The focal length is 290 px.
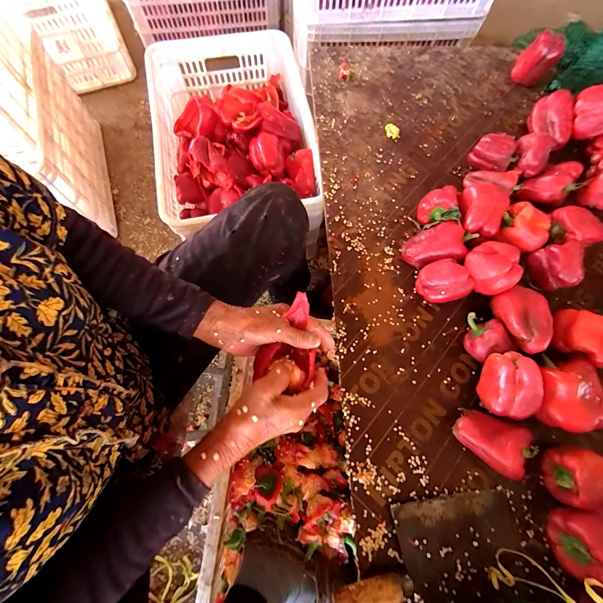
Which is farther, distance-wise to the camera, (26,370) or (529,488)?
(529,488)

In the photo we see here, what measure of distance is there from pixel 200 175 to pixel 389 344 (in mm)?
500

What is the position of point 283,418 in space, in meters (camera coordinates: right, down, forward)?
(-0.017, 0.112, 0.275)

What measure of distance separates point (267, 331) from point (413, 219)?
1.207ft

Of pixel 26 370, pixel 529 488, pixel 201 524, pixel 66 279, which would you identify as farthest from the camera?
pixel 201 524

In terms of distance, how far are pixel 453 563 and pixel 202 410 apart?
20.67 inches

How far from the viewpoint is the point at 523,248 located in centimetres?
46.4

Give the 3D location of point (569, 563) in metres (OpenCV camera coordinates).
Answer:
(0.318, 0.310, 0.338)

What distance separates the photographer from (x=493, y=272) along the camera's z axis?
414 mm

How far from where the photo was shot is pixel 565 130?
532 millimetres

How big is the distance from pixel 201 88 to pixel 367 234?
2.069ft

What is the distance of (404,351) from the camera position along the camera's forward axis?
44.5 centimetres

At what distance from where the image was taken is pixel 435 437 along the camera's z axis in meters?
0.404

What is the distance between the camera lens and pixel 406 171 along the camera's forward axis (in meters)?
0.553

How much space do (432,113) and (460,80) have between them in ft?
0.421

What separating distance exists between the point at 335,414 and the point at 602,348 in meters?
0.393

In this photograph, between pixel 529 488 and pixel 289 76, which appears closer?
pixel 529 488

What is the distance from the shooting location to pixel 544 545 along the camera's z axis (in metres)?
0.358

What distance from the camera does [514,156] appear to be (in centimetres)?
52.6

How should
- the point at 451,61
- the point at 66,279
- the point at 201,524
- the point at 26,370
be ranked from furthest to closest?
the point at 451,61 → the point at 201,524 → the point at 66,279 → the point at 26,370

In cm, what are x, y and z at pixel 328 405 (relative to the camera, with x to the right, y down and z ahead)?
(5.0, 19.1, 52.4)

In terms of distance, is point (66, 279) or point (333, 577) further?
point (333, 577)

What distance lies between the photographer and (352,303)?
1.539 ft
